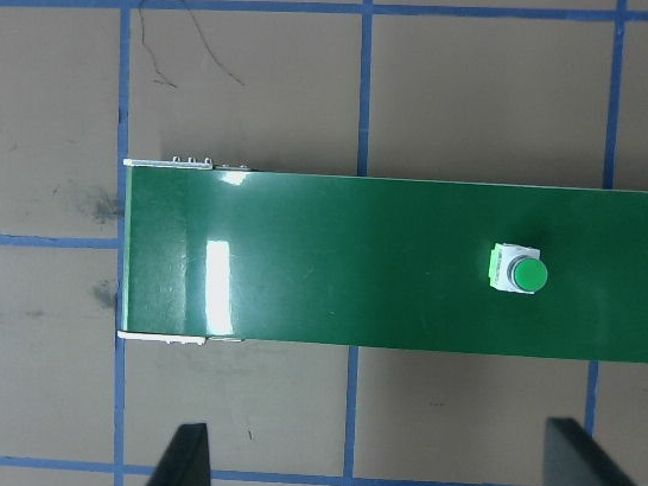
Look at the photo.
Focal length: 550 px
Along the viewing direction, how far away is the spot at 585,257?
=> 470 mm
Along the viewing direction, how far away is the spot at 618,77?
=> 524 mm
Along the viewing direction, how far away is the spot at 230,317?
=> 491 mm
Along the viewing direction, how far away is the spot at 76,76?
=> 553 mm
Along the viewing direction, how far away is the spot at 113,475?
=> 585 mm
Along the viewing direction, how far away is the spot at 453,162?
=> 539 mm
